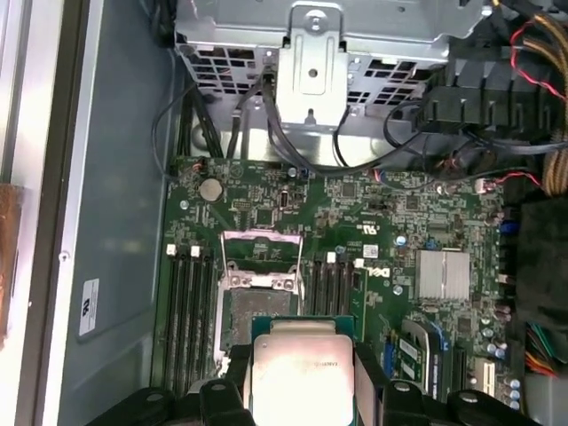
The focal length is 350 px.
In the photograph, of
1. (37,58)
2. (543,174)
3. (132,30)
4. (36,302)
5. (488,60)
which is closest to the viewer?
(36,302)

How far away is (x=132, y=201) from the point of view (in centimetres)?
24.9

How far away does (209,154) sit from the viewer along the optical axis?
1.087 feet

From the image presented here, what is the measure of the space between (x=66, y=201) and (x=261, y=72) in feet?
0.593

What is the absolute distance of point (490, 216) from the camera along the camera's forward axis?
31.4cm

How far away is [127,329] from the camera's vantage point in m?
0.254

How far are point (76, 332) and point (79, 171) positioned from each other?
0.290 feet

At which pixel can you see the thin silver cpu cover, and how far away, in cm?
(258,236), 31.3 cm

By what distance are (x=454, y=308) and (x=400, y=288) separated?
52mm

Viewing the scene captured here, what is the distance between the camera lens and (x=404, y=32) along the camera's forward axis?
0.800 feet

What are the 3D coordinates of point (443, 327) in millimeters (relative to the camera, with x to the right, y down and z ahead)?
(143, 98, 309)

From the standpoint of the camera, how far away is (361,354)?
140 millimetres

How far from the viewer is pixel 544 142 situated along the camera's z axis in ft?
0.771

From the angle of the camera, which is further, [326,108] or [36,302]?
[326,108]

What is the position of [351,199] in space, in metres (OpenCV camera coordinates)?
(0.062, -0.016, 0.317)

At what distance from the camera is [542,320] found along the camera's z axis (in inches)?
10.28

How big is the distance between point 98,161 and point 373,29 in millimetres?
200

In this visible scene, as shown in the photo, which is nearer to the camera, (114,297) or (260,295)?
(114,297)
